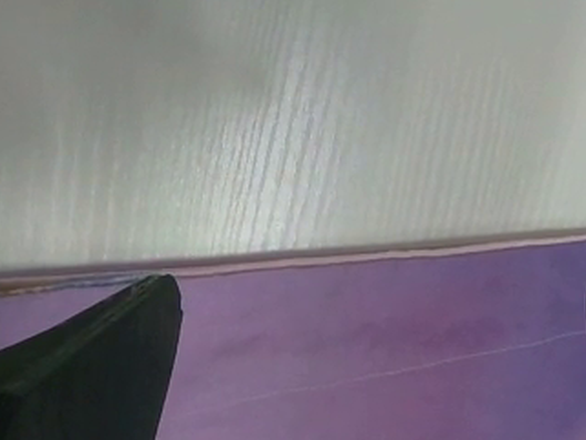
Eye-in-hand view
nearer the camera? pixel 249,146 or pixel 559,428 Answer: Pixel 249,146.
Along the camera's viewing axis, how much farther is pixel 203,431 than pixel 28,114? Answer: 52 mm.
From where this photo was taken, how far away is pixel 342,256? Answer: 224 mm.
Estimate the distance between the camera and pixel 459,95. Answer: 219 mm.
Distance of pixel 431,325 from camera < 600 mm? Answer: Yes.
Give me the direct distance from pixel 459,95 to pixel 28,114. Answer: 123 mm.
